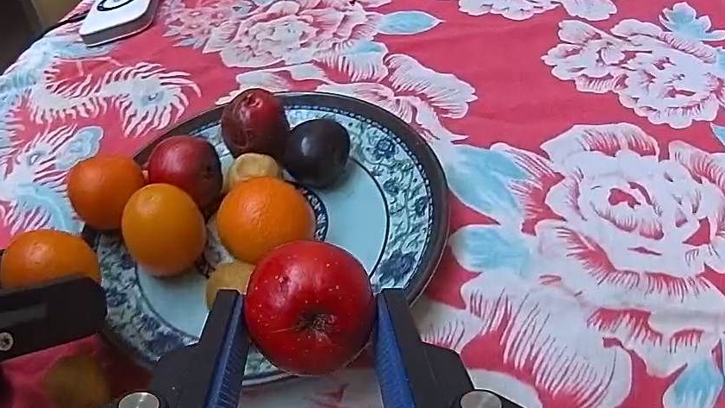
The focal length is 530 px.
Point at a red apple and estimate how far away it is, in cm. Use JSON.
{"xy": [310, 305], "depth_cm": 10.6}
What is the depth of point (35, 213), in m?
0.249
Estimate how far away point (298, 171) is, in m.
0.212
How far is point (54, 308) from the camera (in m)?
0.130
